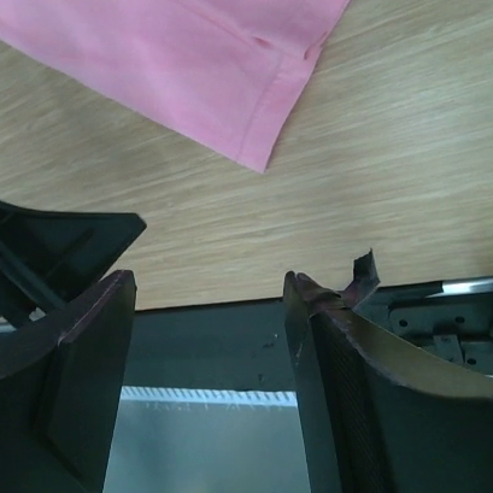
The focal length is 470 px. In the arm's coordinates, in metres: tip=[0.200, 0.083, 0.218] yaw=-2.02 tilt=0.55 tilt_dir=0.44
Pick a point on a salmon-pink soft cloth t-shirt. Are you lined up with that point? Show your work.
Salmon-pink soft cloth t-shirt: at (199, 28)
Spot straight below the gripper: (349, 99)
Offset right in the picture ≈ -0.109 m
Offset up in the picture ≈ 0.036 m
Picture right, in the arm's axes = (cos(yaw), sin(yaw)) = (cos(-2.02), sin(-2.02)) = (-0.434, -0.901)
Picture up, in the arm's axes = (-sin(yaw), cos(yaw)) = (0.901, -0.434)
Move = offset right · picture right + offset up · picture up = -0.109 · (-0.434, -0.901) + 0.036 · (0.901, -0.434) = (0.080, 0.083) m
Goal = tip + move = (0.200, 0.083) + (0.080, 0.083) = (0.280, 0.166) m
Length of the move = √(0.080² + 0.083²) = 0.115 m
Lined up (within 0.02 m)? 0.115 ≥ 0.02, so no
